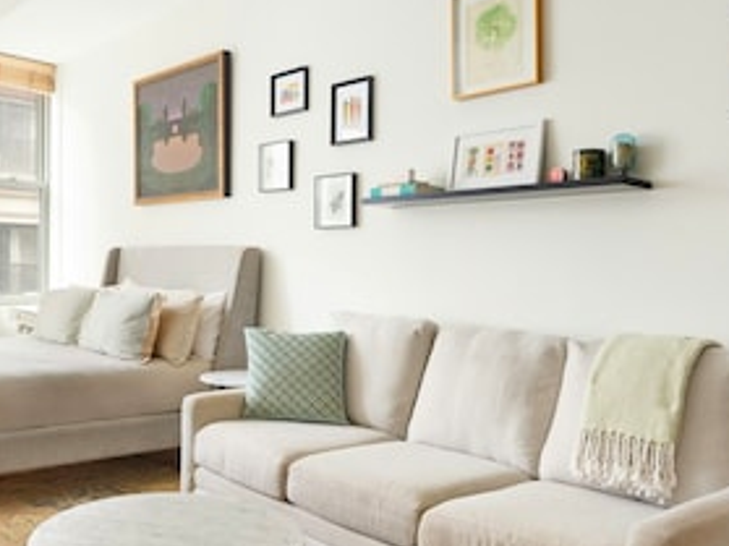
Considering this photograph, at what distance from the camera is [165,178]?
14.5ft

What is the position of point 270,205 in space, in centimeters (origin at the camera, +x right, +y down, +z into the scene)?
(-50, -35, 387)

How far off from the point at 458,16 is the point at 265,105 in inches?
46.5

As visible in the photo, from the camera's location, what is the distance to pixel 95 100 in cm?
505

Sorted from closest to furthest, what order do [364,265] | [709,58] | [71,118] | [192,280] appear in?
1. [709,58]
2. [364,265]
3. [192,280]
4. [71,118]

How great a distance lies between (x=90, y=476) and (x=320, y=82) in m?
2.22

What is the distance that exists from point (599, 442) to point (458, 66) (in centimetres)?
151

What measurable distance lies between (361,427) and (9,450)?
4.96 ft

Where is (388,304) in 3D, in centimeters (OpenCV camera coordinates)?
(8, 14, 334)

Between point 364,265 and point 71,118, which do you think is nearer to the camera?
point 364,265

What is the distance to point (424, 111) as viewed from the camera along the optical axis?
3.20m

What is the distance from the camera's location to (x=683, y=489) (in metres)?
2.23

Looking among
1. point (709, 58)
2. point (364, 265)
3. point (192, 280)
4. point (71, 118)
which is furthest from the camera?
point (71, 118)

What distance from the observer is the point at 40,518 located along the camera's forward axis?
9.79 feet

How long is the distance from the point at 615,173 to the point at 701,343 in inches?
22.2

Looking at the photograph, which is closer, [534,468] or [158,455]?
[534,468]

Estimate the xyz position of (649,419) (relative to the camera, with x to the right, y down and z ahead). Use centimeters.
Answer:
(75, 40, 226)

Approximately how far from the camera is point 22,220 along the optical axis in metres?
5.33

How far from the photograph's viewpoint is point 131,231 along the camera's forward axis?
4741 mm

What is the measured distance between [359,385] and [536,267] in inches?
31.6

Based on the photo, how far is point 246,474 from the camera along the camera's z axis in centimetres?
268

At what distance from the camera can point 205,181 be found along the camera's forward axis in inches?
164

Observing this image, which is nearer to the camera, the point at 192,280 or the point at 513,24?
the point at 513,24
